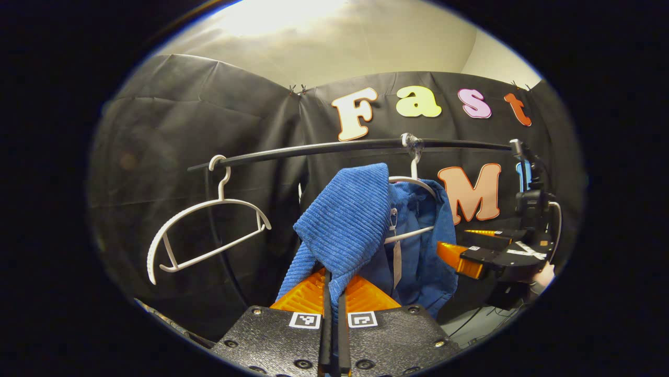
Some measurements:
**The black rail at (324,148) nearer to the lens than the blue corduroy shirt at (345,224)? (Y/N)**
N

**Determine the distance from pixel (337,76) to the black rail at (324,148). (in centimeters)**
approx. 120.7 centimeters

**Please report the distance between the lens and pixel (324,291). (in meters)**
approx. 0.092 meters

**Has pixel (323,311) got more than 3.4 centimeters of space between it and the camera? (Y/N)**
Y

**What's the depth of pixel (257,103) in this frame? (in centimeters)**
approx. 72.6 centimeters

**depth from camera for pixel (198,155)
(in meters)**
approx. 0.435 meters

